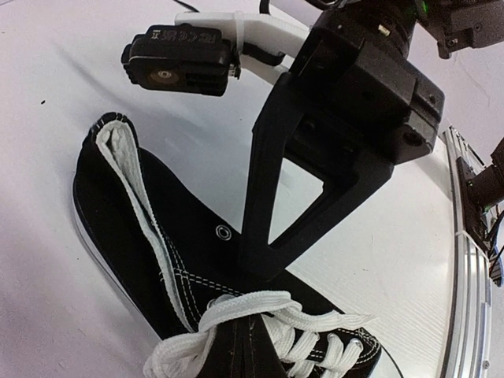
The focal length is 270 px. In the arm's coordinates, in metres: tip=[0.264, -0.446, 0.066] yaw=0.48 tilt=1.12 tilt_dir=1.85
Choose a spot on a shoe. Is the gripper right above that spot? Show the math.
Shoe: pixel (150, 236)
Where the gripper would land: (207, 330)
Error right in the image ~ -0.040 m
Error up in the image ~ 0.036 m
Image right, in the arm's axes = (cos(yaw), sin(yaw)) = (cos(0.48), sin(0.48)) = (0.887, 0.462)
Image up, in the arm's axes = (-sin(yaw), cos(yaw)) = (-0.462, 0.887)
Move = error right * image right + error up * image up = -0.040 * (0.887, 0.462) + 0.036 * (-0.462, 0.887) = (-0.052, 0.013) m
Target = tip + move = (0.264, -0.446) + (-0.052, 0.013) = (0.212, -0.433) m
Length of the move = sqrt((-0.052)**2 + 0.013**2) = 0.054 m
Lined up (within 0.02 m)? 0.054 >= 0.02, so no
